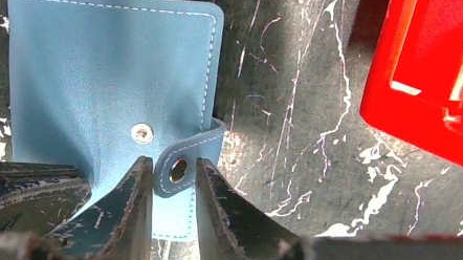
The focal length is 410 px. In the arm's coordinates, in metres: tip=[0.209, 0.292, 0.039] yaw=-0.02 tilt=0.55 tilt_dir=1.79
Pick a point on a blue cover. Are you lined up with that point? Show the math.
Blue cover: pixel (105, 65)
Spot straight below the gripper: (175, 171)
Offset right in the picture: about -0.027 m
Offset up in the picture: about 0.036 m
Picture right, in the arm's axes = (cos(yaw), sin(yaw)) = (cos(-0.02), sin(-0.02)) = (1.000, -0.020)
Picture up, in the arm's axes = (-sin(yaw), cos(yaw)) = (0.020, 1.000)
Move = offset right * picture right + offset up * picture up = -0.027 * (1.000, -0.020) + 0.036 * (0.020, 1.000) = (-0.026, 0.037) m
Goal = tip + move = (0.209, 0.292) + (-0.026, 0.037) = (0.183, 0.329) m
Length of the move = sqrt((-0.026)^2 + 0.037^2) = 0.045 m
Lined up (within 0.02 m)? 0.045 >= 0.02, so no
